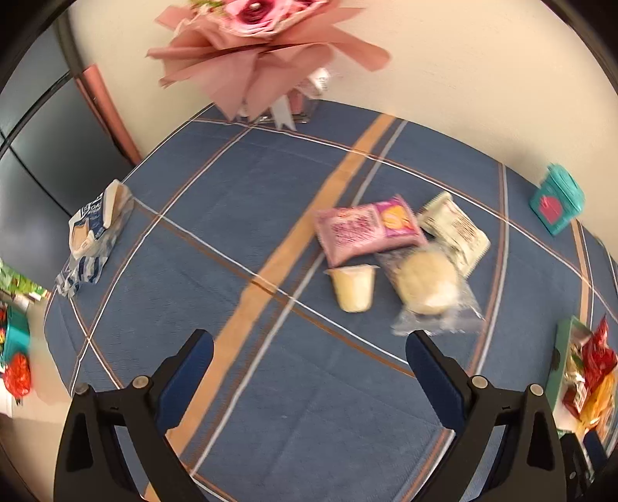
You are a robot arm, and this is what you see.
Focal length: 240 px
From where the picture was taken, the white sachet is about 8.8 inches away.
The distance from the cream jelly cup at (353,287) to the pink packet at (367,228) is 2.3 inches.
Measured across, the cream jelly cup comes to 1.4 inches.
